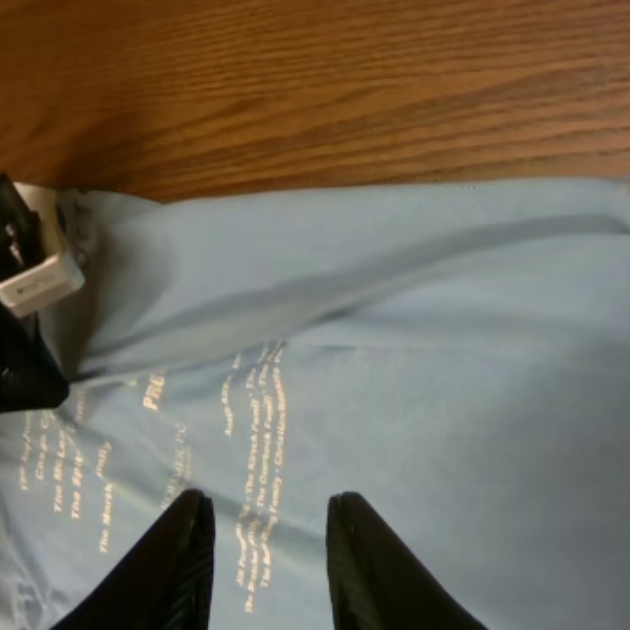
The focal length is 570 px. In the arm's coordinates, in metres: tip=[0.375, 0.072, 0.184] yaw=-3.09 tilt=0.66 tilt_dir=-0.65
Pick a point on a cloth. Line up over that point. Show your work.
Cloth: pixel (520, 356)
Where the gripper would land: (482, 381)
Gap right in the picture ≈ 0.016 m
Gap up in the picture ≈ 0.012 m
Picture right, in the arm's axes = (cos(yaw), sin(yaw)) = (cos(-3.09), sin(-3.09)) = (-0.999, -0.052)
Picture up, in the arm's axes = (-sin(yaw), cos(yaw)) = (0.052, -0.999)
Move = gap right × picture right + gap up × picture up = 0.016 × (-0.999, -0.052) + 0.012 × (0.052, -0.999) = (-0.015, -0.013) m
Target = tip + move = (0.375, 0.072) + (-0.015, -0.013) = (0.360, 0.059) m
Length of the move = √((-0.015)² + (-0.013)²) = 0.01985 m
Lined up already (within 0.02 m)? 0.01985 < 0.02, so yes
